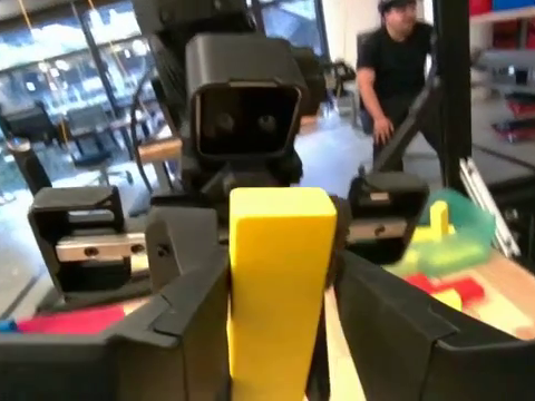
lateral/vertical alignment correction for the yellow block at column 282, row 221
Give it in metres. left by 0.002 / up by 0.021
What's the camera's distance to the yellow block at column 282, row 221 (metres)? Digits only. 0.090
